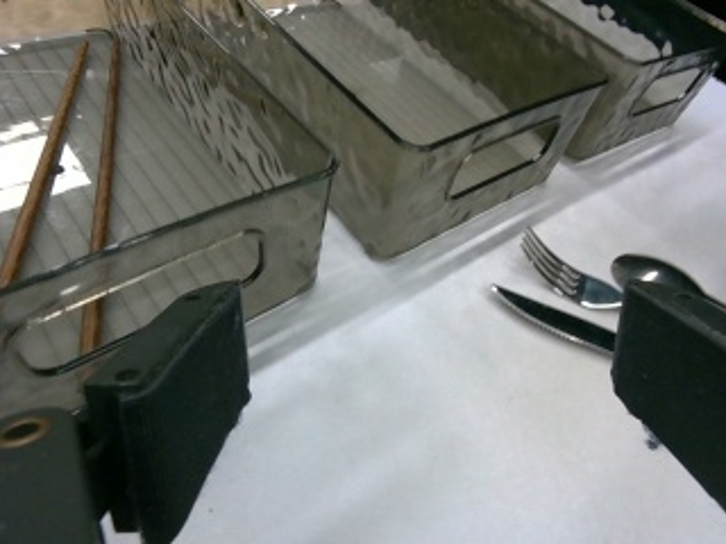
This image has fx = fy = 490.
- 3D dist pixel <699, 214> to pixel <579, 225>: 11cm.
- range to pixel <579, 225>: 30cm.
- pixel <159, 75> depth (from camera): 30cm.
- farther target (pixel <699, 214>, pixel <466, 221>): Pixel <699, 214>.
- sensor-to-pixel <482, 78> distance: 34cm.
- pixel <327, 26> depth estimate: 40cm.
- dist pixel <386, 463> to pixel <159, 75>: 26cm.
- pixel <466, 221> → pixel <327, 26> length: 23cm.
